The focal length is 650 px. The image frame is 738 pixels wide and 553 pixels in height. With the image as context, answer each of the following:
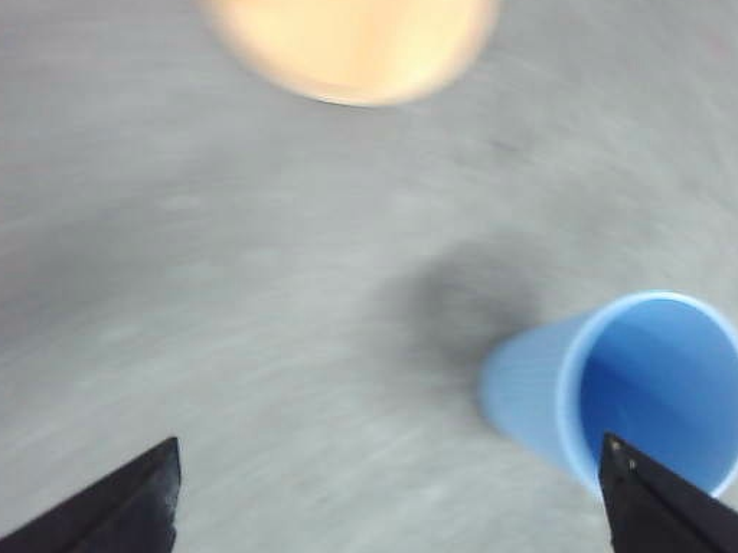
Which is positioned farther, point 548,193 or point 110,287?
point 548,193

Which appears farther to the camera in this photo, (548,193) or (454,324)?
(548,193)

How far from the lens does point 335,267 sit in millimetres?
335

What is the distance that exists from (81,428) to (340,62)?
8.51 inches

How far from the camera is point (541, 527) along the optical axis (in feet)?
1.113

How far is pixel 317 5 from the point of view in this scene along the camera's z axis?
0.342 meters

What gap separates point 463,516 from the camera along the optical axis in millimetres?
331

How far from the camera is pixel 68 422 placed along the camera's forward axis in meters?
0.298

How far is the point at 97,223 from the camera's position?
314 mm

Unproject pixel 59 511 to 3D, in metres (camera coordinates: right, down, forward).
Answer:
(-0.045, 0.034, 0.096)

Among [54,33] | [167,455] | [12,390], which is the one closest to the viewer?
[167,455]

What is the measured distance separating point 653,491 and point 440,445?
0.240 metres

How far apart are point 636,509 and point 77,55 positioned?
1.044 feet

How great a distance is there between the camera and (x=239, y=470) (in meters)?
0.311

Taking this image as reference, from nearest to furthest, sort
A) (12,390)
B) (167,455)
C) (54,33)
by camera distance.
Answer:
(167,455) < (12,390) < (54,33)

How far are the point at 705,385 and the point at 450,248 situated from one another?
141 millimetres

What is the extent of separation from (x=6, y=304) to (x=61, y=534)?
9.61 inches

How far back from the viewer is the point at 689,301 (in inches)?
9.67

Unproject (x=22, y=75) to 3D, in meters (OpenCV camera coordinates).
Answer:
(-0.161, -0.093, 0.316)

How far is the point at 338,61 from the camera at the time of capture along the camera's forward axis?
341mm

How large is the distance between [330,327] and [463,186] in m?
0.106

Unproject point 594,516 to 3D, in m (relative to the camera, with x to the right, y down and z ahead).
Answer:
(0.122, 0.130, 0.347)
